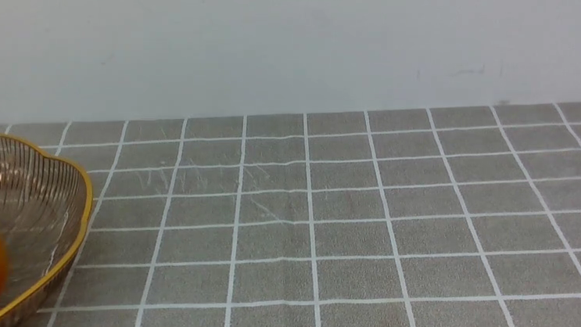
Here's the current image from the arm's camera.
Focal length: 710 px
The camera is 259 millimeters above the table.
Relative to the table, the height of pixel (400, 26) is 67 millimeters.
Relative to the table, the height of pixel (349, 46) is 54 millimeters.
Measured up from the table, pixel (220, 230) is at 0 millimeters.
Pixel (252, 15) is 82 millimeters above the table.
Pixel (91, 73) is 40 millimeters above the table.
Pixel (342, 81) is 25 millimeters above the table.
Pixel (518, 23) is 66 millimeters above the table.
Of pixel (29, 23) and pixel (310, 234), pixel (310, 234) is lower.
